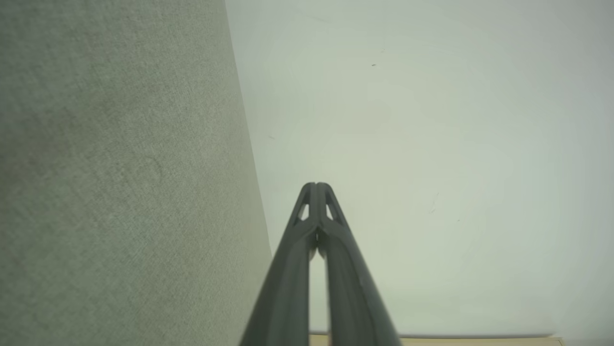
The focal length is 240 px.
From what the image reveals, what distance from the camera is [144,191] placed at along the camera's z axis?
16.2 centimetres

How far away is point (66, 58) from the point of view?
4.28 inches

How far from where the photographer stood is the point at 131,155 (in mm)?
151

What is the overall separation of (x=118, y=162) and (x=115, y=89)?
45 millimetres

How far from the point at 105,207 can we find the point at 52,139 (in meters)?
0.05

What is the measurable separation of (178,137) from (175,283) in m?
0.13

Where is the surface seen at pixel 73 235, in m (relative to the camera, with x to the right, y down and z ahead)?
(-0.124, 0.028, 0.116)

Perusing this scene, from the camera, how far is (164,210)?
183 mm

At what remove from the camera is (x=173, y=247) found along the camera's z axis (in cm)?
19.5

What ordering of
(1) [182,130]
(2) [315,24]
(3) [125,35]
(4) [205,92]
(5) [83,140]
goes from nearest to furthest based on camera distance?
(5) [83,140]
(3) [125,35]
(1) [182,130]
(4) [205,92]
(2) [315,24]

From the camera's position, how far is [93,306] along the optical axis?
0.418 feet

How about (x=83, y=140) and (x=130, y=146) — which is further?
(x=130, y=146)

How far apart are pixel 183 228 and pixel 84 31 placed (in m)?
0.15

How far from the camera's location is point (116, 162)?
14.0cm

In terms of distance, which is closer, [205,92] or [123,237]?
[123,237]

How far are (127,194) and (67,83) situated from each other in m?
0.07

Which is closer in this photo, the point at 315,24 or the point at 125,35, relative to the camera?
the point at 125,35

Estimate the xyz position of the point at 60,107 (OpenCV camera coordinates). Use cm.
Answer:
(-12.3, -3.7, 10.7)

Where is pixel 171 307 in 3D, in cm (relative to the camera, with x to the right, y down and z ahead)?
(-11.8, 10.8, 19.3)

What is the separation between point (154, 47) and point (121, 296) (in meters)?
0.18

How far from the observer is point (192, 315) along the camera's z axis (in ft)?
0.74

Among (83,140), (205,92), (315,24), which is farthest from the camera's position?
(315,24)

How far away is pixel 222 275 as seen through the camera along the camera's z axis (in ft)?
0.94
